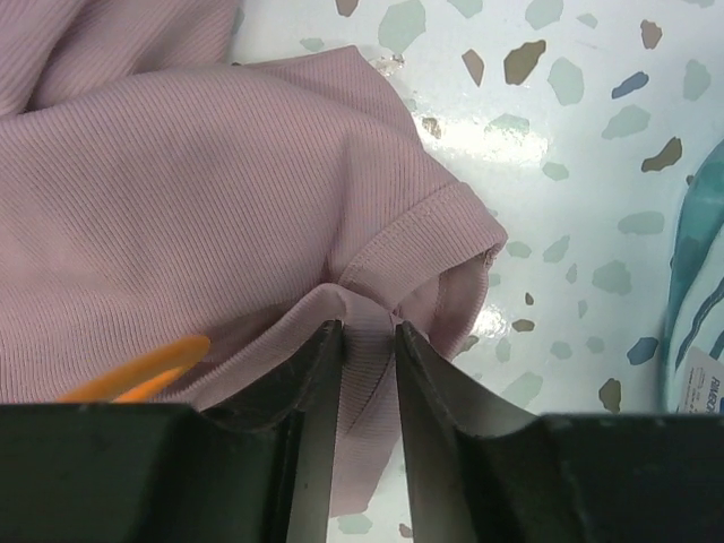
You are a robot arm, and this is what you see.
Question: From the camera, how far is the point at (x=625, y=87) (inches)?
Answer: 7.1 in

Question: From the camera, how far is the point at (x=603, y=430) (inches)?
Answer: 1.3 in

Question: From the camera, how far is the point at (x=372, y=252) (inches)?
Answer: 6.0 in

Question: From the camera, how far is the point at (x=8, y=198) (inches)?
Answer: 4.7 in

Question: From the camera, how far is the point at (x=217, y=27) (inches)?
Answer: 6.0 in

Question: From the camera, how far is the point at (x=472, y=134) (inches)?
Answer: 7.1 in

